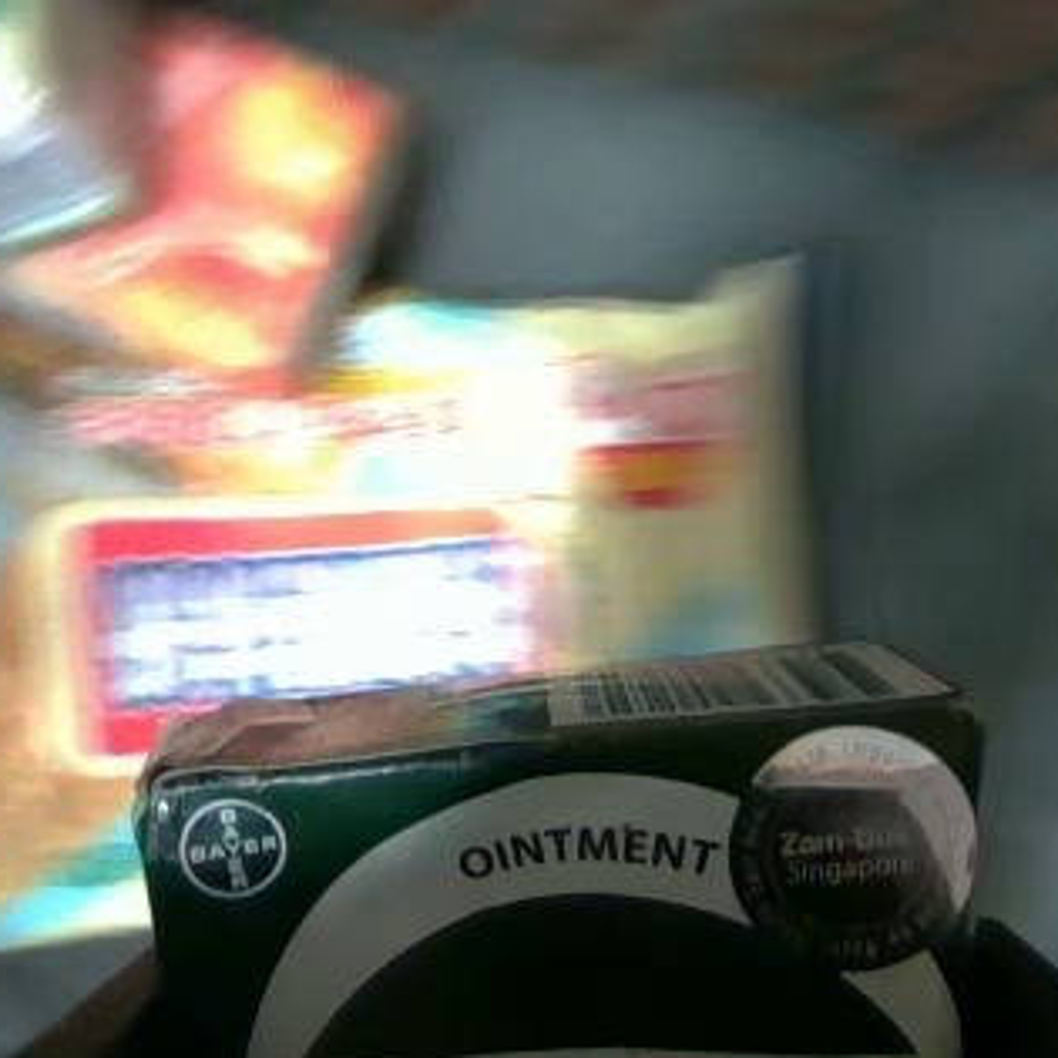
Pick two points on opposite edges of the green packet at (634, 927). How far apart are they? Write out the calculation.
Actual span ≈ 5.3 cm
Opposite edges: (156, 927), (968, 927)
Span in pixels = 968 − 156 = 812 px
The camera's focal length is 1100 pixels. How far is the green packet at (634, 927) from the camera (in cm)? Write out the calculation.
Depth = focal length × actual span / span in pixels = 1100 × 5.3 / 812 = 7.2 cm
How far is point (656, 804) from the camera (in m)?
0.069
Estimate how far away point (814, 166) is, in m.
0.257
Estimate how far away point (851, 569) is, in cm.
28.2
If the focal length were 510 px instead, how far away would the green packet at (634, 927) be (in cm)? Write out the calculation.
Depth = focal length × actual span / span in pixels = 510 × 5.3 / 812 = 3.3 cm
